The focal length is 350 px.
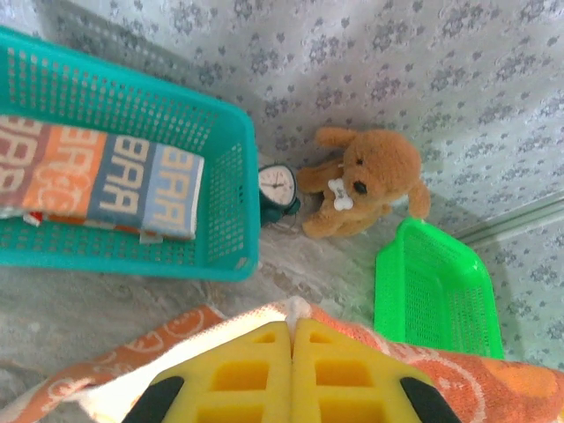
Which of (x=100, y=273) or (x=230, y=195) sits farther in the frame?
(x=230, y=195)

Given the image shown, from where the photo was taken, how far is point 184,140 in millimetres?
533

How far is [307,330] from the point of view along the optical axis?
0.08 meters

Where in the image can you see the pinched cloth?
(298, 310)

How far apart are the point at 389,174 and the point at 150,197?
330mm

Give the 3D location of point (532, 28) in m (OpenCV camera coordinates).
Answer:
(0.308, -0.229, 0.427)

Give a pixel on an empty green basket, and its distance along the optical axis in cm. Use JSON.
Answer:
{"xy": [441, 291], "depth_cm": 75.0}

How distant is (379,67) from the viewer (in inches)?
19.36

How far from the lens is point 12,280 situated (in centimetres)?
37.6

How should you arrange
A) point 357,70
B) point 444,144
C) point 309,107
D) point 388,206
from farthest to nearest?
point 388,206, point 444,144, point 309,107, point 357,70

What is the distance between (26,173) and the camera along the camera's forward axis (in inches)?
15.19

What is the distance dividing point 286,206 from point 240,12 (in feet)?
0.92

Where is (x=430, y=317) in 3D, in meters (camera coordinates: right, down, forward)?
(0.295, 0.216, 0.703)

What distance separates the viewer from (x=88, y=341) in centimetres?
39.0

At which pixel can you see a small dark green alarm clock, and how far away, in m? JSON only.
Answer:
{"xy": [278, 189], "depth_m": 0.570}

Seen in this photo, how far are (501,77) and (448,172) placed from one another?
0.22 metres

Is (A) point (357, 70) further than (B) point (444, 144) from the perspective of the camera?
No

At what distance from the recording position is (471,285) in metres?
0.71

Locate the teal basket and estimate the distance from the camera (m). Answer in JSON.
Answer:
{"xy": [231, 211], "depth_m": 0.482}

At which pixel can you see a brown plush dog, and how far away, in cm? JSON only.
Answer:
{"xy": [370, 181], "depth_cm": 49.9}

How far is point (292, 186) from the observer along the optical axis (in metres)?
0.58

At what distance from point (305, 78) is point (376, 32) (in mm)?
119
